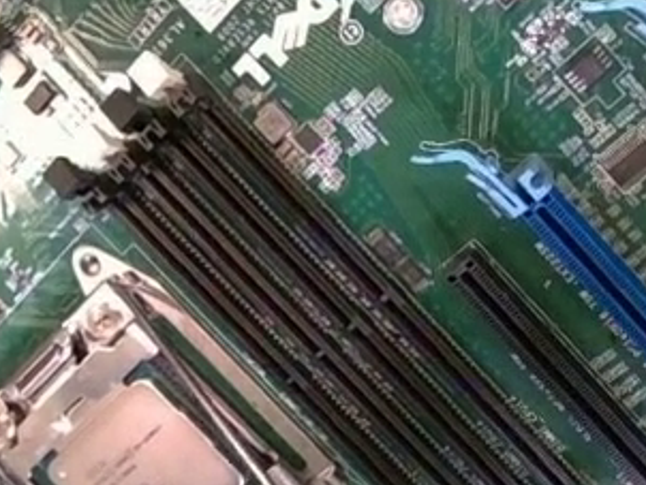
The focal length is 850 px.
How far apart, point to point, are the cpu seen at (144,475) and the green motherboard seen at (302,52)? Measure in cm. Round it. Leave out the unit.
11
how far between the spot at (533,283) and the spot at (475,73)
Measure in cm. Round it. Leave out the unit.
5
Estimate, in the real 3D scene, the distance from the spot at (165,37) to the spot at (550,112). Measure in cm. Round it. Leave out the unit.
9
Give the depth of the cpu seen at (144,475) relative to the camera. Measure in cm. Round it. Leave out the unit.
21
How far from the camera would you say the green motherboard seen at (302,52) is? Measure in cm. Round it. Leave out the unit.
19
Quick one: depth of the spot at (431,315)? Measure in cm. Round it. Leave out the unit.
20
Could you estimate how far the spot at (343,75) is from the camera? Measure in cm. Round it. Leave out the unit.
19
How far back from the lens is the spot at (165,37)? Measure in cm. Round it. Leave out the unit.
19
